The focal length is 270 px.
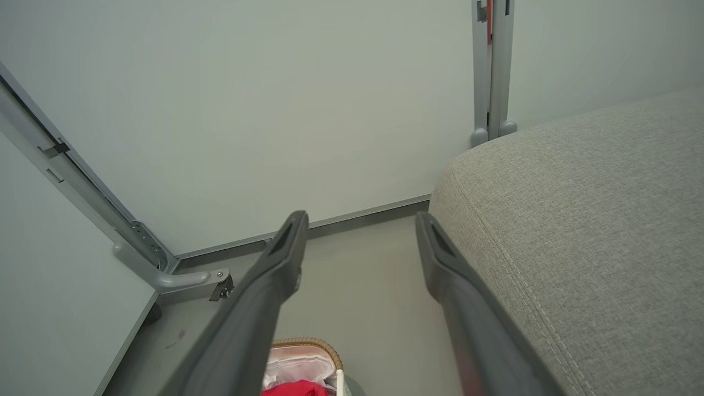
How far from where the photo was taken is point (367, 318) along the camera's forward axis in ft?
1.945

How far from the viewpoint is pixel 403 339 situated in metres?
0.536

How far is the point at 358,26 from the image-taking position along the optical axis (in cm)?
52.2

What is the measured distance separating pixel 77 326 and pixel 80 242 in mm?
176

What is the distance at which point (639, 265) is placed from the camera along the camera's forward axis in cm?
18.6

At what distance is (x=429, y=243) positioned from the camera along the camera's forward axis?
0.089 metres

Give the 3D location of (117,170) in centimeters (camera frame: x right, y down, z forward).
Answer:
(-59.6, -6.8, 66.4)

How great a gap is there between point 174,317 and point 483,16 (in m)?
1.065

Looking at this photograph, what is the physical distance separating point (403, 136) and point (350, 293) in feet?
1.332

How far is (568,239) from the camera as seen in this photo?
22.7 cm

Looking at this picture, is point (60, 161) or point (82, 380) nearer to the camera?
point (82, 380)

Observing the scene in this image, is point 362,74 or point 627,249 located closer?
point 627,249

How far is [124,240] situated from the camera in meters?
0.670

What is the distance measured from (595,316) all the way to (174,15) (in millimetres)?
731

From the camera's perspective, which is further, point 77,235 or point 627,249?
point 77,235

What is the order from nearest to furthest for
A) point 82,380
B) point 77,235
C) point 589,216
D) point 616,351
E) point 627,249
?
point 616,351 → point 627,249 → point 589,216 → point 82,380 → point 77,235

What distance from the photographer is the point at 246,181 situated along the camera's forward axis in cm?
70.4

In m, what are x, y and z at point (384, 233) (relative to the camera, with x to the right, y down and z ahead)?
(0.096, 0.107, 0.791)

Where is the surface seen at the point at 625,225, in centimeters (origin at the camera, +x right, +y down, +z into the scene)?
(22.5, 2.4, 21.2)

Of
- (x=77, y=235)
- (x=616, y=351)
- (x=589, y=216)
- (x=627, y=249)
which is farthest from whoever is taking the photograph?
(x=77, y=235)

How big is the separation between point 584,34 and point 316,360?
2.707 feet

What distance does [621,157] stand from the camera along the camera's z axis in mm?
268

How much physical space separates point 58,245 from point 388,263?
72.4 centimetres
